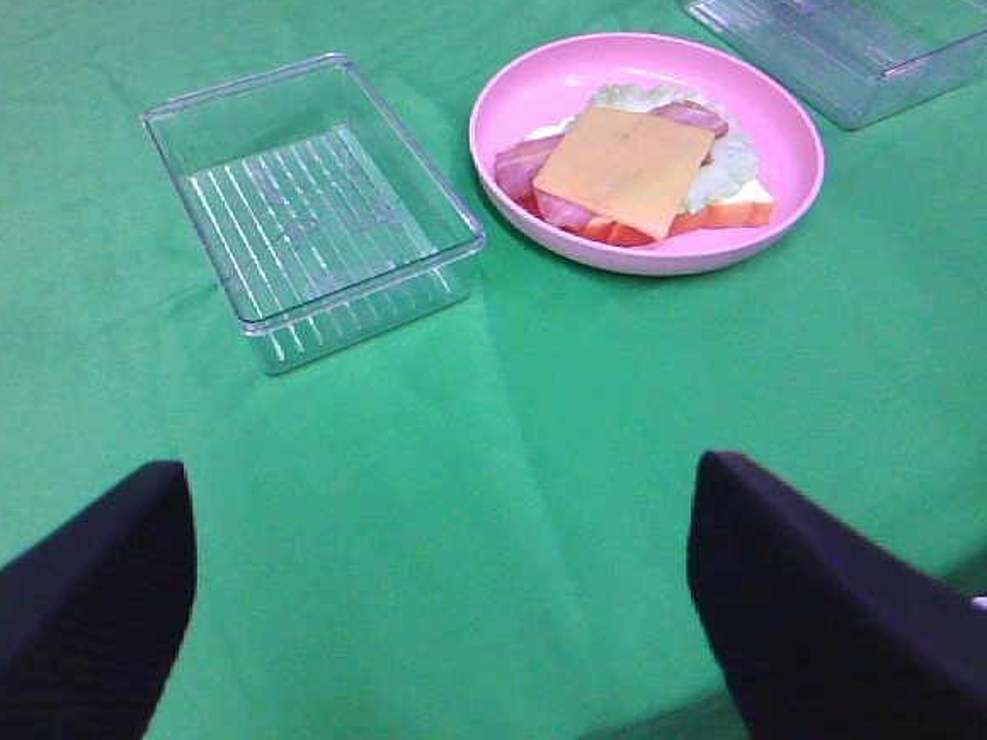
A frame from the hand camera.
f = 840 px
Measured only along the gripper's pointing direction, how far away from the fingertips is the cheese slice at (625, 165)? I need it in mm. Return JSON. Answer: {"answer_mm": 384}
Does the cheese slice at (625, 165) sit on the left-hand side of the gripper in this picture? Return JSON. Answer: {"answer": false}
